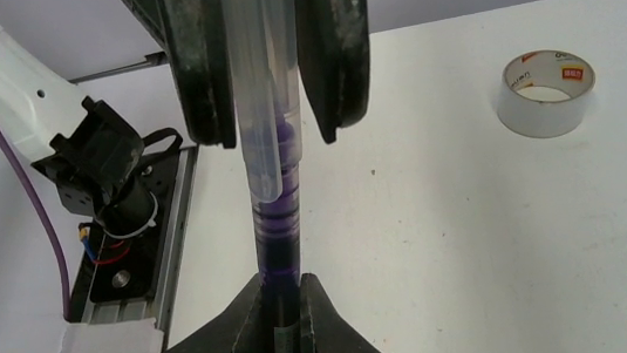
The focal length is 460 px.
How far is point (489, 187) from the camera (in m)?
0.449
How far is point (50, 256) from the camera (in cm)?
53.0
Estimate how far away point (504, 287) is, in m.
0.389
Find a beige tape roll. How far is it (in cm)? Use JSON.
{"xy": [559, 70], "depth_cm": 48.1}
